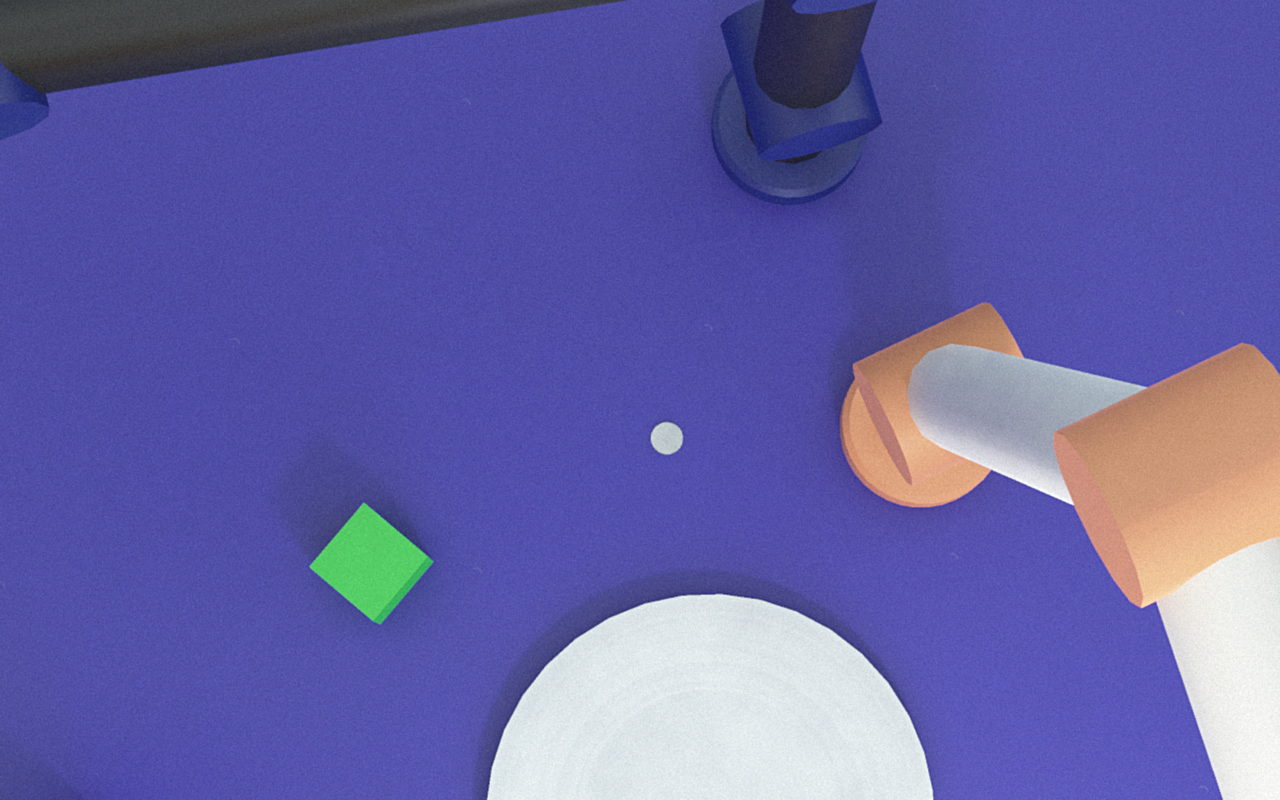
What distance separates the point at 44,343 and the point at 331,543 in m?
0.23

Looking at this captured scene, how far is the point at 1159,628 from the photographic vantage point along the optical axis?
1890mm

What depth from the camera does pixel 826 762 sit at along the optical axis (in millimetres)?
1877

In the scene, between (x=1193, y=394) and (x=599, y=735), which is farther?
(x=599, y=735)

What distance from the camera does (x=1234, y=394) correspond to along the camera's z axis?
1173 mm

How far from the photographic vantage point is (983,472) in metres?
1.87

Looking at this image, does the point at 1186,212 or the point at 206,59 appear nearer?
the point at 206,59

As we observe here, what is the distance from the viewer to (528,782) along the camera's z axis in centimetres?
186.6

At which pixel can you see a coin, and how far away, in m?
(666, 438), 1.901 m

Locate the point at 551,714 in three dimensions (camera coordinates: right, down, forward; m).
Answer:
(-0.053, 0.189, 1.870)

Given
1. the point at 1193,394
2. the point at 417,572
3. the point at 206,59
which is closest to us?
the point at 1193,394

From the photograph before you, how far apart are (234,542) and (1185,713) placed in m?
0.59

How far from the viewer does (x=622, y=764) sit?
187.7cm

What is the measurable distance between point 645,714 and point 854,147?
0.37m

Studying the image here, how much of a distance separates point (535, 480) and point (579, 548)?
5.0cm

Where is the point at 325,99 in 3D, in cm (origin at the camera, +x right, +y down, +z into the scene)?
(-19.5, -18.6, 192.8)

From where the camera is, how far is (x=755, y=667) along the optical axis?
187.8cm

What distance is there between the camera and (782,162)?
1.89 m
